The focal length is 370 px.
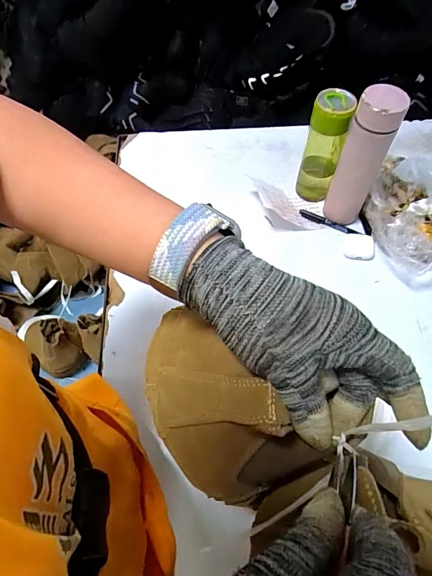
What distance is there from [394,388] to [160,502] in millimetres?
261

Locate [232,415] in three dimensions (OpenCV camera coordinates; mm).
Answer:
(10, 80, 232)

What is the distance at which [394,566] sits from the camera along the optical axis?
15.1 cm

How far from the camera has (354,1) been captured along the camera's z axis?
1448 mm

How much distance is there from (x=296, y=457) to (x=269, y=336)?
0.313 ft

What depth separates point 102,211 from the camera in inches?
9.50

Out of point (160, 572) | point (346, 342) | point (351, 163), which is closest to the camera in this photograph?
point (346, 342)

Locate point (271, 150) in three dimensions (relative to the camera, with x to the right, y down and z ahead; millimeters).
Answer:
(120, -300, 811)

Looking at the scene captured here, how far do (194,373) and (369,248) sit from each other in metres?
0.493

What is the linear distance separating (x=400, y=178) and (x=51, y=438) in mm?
689

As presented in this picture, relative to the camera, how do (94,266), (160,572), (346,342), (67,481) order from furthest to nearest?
1. (94,266)
2. (160,572)
3. (67,481)
4. (346,342)

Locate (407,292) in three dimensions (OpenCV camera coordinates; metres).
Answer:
(0.324, 0.007, 0.624)

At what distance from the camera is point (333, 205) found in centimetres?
68.1

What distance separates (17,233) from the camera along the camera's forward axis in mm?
1484

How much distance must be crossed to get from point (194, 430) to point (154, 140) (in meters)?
0.718

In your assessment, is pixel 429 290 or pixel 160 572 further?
pixel 429 290

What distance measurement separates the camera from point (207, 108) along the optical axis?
1369 mm

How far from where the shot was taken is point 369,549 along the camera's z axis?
158 millimetres

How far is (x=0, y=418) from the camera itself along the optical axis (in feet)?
0.629

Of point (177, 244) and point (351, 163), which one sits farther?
point (351, 163)

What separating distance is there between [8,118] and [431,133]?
0.895m

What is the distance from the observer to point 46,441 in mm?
221
